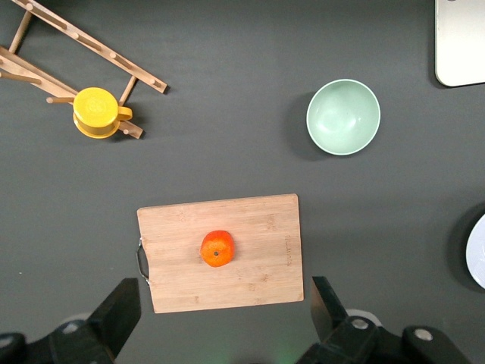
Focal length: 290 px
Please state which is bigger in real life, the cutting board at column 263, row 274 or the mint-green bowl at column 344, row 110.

cutting board

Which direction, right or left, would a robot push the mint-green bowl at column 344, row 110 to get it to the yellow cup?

left

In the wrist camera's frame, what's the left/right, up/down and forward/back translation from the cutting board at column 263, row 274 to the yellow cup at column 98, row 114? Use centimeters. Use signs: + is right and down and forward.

-27.7, -30.8, -15.5

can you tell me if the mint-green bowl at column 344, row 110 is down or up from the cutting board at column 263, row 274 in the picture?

up

